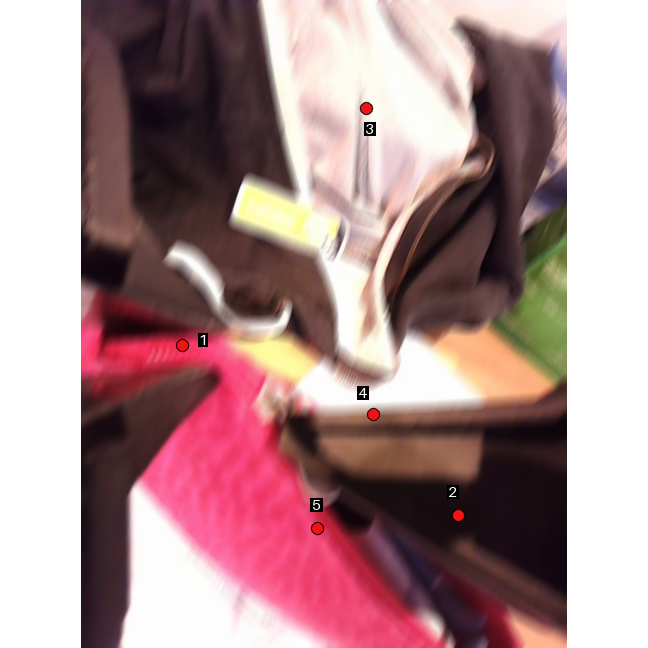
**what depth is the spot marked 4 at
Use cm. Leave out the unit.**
11.0

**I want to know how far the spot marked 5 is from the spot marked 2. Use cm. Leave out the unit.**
5.4

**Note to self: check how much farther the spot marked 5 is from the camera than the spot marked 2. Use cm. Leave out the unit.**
4.1

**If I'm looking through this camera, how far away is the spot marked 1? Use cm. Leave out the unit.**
10.9

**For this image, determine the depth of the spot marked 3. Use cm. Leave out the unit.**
34.6

